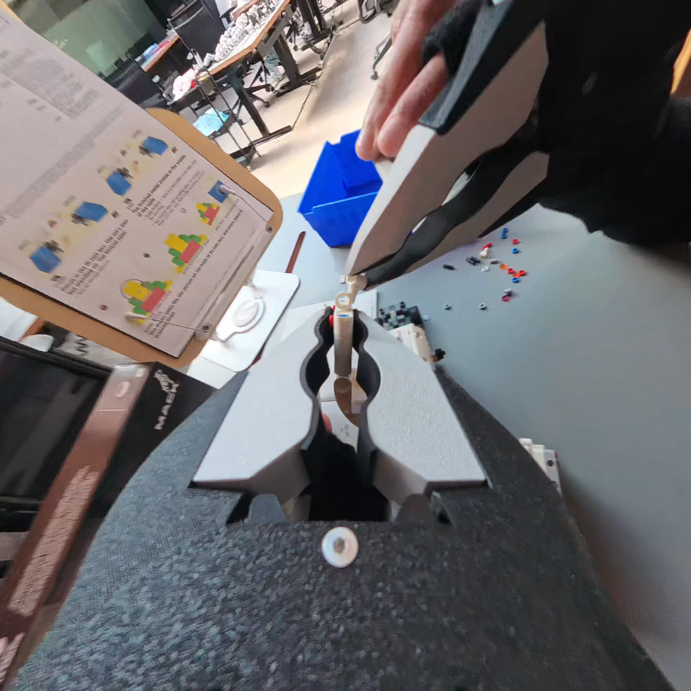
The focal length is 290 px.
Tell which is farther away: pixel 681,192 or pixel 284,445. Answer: pixel 681,192
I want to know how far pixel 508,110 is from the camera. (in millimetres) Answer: 104 mm
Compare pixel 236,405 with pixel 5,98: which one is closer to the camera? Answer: pixel 236,405
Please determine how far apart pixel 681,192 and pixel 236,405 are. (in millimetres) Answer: 417 mm
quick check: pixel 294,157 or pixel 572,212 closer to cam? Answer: pixel 572,212
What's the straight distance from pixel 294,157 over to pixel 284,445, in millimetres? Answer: 3098 mm
